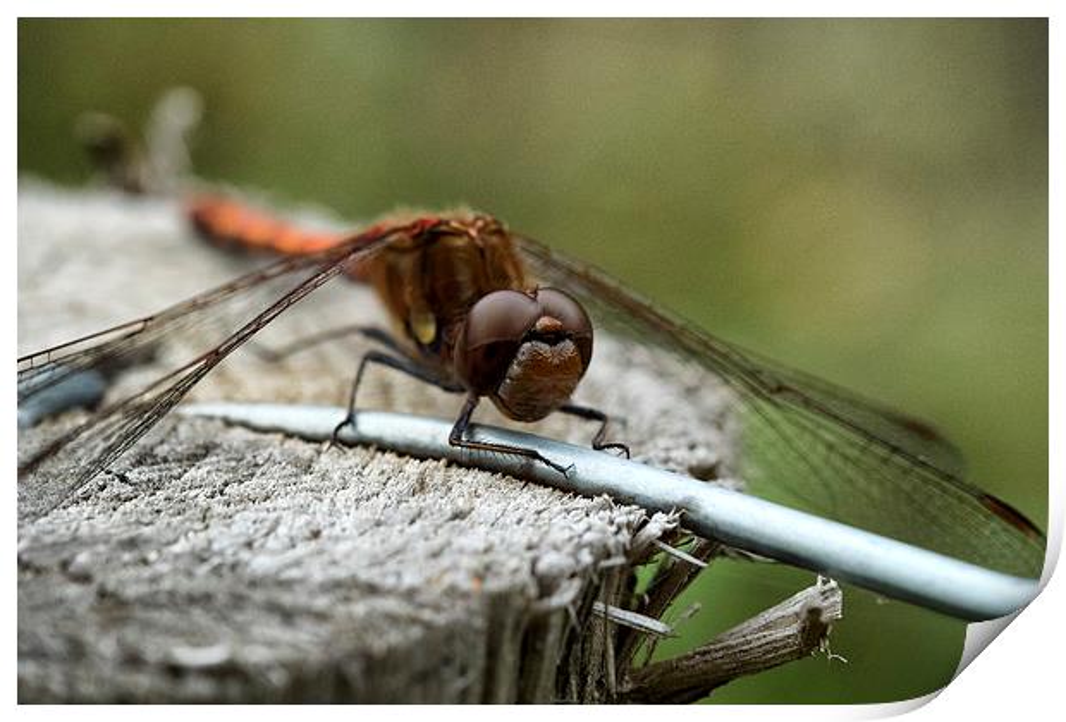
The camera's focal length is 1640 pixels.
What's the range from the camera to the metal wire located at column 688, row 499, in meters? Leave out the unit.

0.06

